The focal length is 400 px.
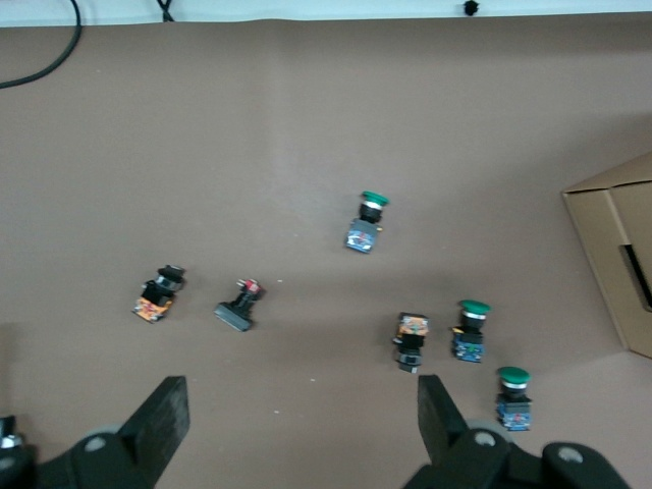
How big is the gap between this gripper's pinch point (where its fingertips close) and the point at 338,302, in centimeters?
38.2

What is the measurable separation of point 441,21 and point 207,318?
20.44 inches

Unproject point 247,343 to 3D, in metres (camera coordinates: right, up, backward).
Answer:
(-0.113, -0.135, -0.544)

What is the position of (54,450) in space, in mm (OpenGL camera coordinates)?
(-383, -286, -545)

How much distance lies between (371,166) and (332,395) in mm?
322

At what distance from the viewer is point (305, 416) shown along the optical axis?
21.59 inches

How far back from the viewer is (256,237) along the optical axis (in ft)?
1.772

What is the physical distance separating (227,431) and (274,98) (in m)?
0.465

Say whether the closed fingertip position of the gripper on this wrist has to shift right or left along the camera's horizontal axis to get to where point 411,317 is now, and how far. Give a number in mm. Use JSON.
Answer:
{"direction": "right", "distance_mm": 120}

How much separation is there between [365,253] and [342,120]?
0.183 metres

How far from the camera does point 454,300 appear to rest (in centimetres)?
54.6

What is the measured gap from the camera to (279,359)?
0.545 metres

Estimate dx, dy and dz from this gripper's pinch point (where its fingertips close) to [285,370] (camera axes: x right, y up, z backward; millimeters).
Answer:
(-49, -113, -382)

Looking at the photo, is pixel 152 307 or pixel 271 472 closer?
pixel 152 307

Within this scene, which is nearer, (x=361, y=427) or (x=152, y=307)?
(x=152, y=307)

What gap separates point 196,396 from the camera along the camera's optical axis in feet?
1.790

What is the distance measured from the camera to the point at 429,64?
0.537 metres

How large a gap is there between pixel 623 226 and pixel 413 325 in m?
0.274

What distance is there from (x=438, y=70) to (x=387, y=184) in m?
0.172

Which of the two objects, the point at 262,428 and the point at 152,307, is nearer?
the point at 152,307

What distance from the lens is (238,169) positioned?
1.761ft

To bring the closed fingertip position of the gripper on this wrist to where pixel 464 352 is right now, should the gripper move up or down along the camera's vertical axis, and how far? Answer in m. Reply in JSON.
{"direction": "down", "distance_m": 0.083}

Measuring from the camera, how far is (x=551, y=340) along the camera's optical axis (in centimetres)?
54.9

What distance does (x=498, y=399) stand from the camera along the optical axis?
54.5cm

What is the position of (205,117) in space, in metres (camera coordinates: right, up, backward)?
(-0.168, 0.175, -0.534)
